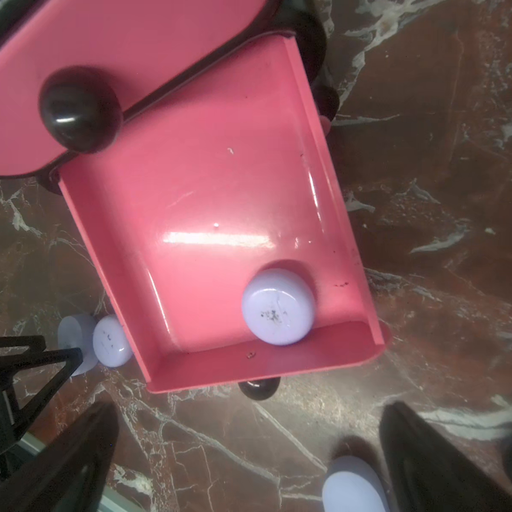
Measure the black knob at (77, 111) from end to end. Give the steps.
Actual size: about 2.9 cm
Opposite edges: (49, 132), (111, 88)
Size in the image = sqrt((111 - 49)^2 + (132 - 88)^2) = 76 px
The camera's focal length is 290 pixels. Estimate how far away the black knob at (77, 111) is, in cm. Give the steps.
Distance = focal length * actual size / size in the image = 290 * 2.9 / 76 = 11.1 cm
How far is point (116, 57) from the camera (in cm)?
11.6
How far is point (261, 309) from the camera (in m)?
0.19
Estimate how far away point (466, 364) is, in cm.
19.0
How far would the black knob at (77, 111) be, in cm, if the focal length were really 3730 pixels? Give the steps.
Distance = focal length * actual size / size in the image = 3730 * 2.9 / 76 = 142.3 cm
